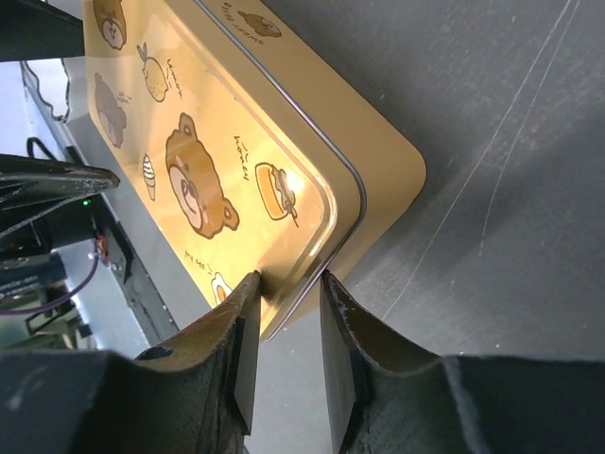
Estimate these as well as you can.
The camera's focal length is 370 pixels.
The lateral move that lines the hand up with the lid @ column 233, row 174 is 2.2 cm to the left.
